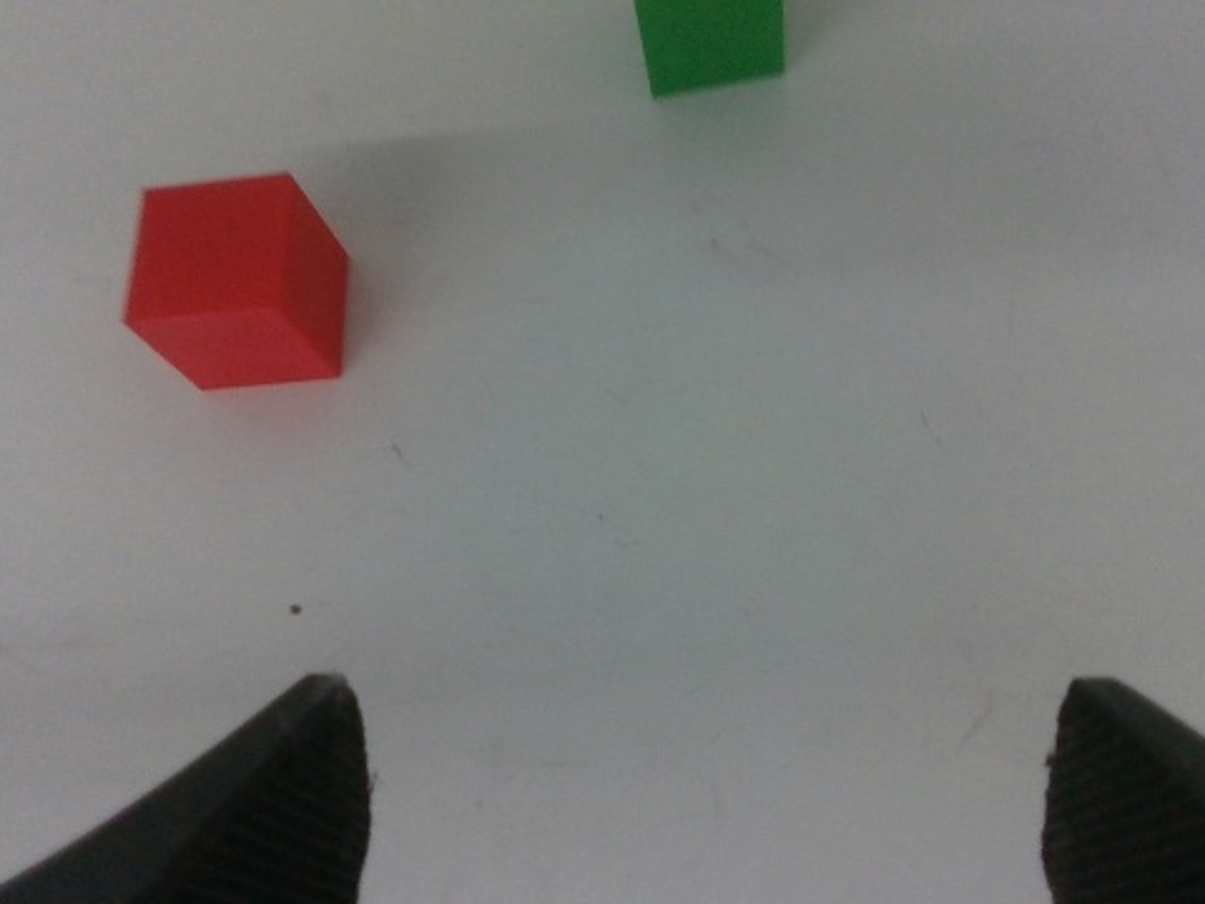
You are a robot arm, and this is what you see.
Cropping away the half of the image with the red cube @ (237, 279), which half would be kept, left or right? right
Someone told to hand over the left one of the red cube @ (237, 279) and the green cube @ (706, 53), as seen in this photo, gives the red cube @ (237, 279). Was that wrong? no
